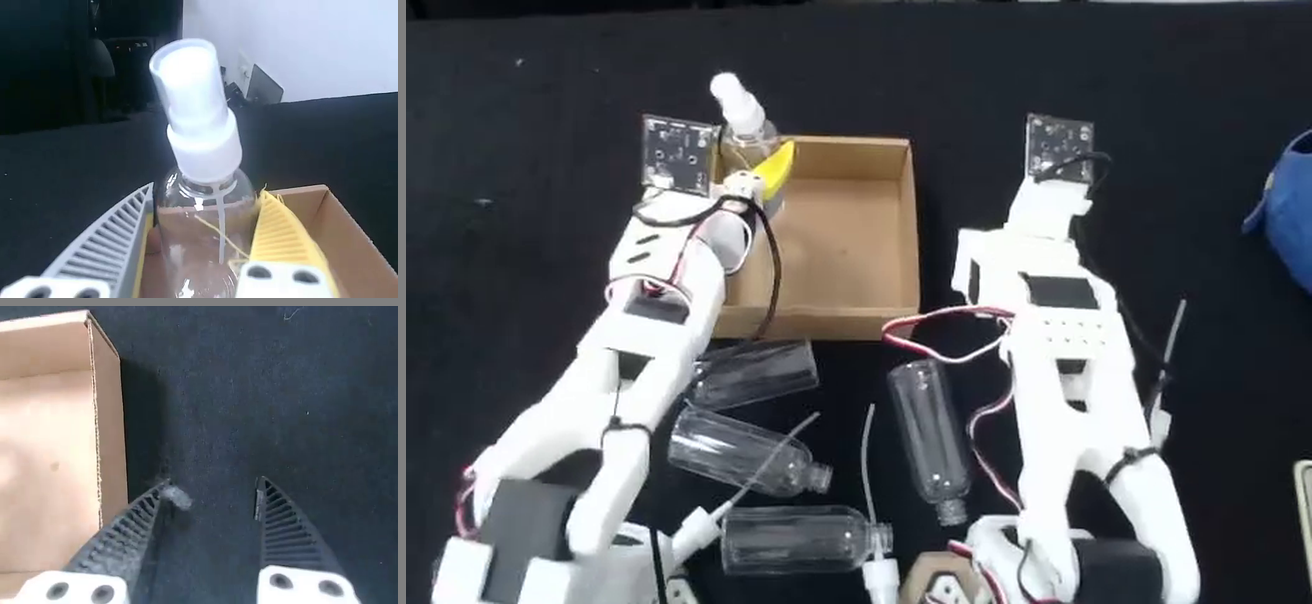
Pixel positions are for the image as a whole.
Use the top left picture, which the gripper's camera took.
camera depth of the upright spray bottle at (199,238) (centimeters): 10.6
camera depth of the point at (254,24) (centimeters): 126.8
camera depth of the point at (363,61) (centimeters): 71.1
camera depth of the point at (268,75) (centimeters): 123.0
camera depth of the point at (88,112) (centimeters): 62.0
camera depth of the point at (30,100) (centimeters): 55.5
